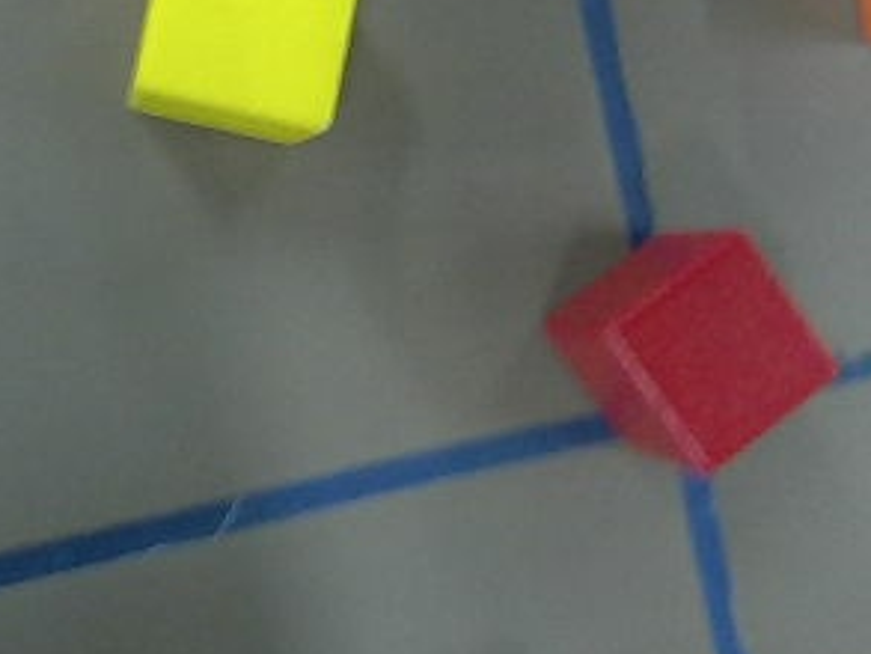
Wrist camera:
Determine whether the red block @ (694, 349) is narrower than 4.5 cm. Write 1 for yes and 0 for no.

0

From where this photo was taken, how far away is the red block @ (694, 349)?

35.9 cm

